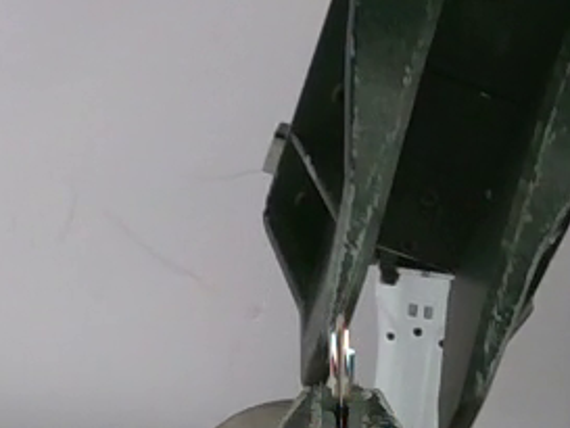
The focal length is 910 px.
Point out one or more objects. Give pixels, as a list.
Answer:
- ring (341,358)

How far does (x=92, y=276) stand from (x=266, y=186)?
18.4cm

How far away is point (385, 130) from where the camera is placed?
19.6cm

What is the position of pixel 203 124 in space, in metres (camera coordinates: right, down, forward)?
(-0.069, -0.077, 0.812)

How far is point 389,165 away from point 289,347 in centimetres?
70.2

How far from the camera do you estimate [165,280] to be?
2.824 ft

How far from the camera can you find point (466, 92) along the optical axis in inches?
8.65

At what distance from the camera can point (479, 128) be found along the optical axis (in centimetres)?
22.0

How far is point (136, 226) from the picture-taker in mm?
844

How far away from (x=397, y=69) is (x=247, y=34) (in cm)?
60.0

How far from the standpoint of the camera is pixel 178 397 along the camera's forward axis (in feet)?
2.951

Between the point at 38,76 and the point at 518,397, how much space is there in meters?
0.542

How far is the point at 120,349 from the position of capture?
883 mm

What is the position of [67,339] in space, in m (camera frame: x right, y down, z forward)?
(-0.206, 0.121, 0.880)

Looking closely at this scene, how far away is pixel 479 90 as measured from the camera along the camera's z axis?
219 millimetres
